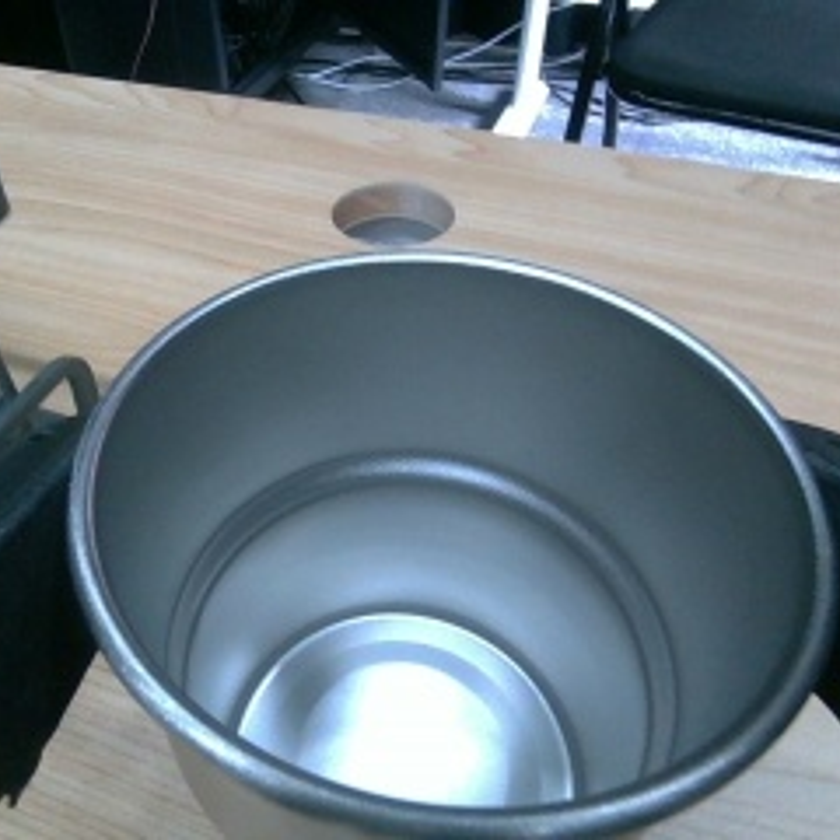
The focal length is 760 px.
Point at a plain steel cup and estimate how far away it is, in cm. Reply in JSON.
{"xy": [456, 561], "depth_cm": 12.3}
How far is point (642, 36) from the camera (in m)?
0.873
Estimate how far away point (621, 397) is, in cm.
9.7
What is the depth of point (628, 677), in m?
0.102
